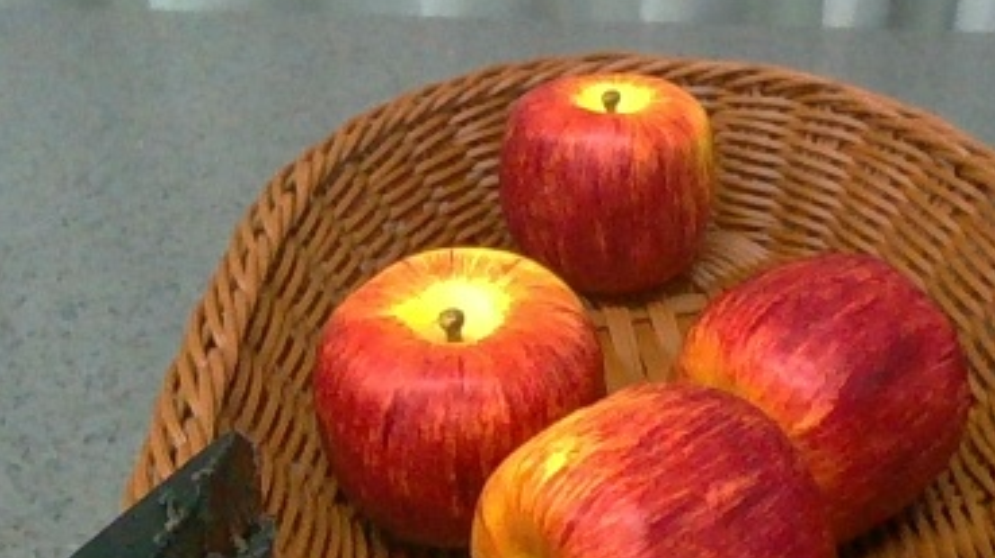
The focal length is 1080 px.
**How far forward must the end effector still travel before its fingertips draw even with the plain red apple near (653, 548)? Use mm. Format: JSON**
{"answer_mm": 60}

